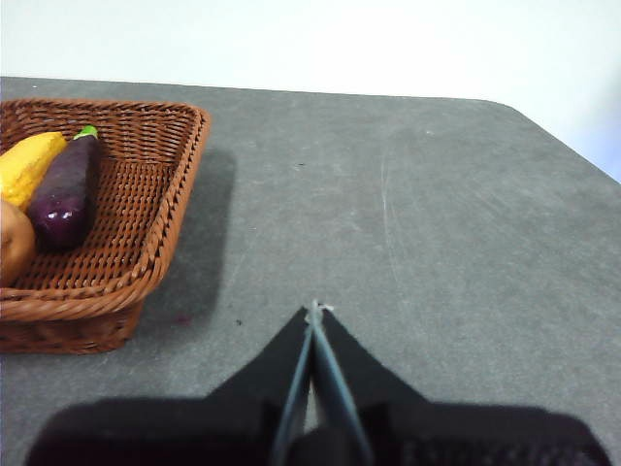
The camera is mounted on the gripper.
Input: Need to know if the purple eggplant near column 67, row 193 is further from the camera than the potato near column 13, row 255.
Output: yes
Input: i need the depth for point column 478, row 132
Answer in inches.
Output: Roughly 24.9 in.
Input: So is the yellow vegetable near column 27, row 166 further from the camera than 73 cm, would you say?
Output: no
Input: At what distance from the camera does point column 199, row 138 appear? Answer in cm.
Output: Close to 37.0 cm.
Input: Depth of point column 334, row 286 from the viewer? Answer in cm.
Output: I'd estimate 32.3 cm.
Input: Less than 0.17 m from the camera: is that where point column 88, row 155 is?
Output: no
